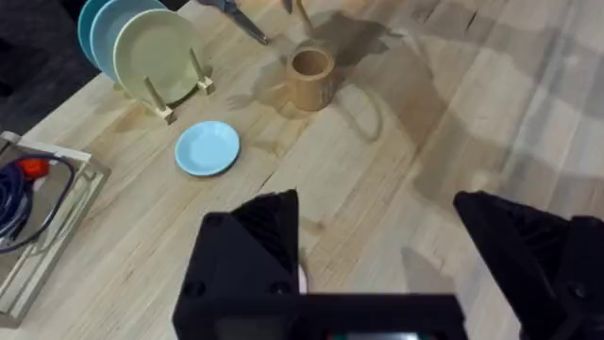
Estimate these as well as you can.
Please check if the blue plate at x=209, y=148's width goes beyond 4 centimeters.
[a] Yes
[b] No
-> [a]
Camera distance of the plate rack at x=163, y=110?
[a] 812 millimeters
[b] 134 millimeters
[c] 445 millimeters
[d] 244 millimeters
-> [c]
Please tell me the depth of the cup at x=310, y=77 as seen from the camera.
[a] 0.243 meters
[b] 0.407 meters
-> [b]
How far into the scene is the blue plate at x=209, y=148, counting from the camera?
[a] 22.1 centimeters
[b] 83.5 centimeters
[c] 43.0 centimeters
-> [c]
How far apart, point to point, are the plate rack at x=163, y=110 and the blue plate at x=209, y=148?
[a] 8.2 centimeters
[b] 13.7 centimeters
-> [a]
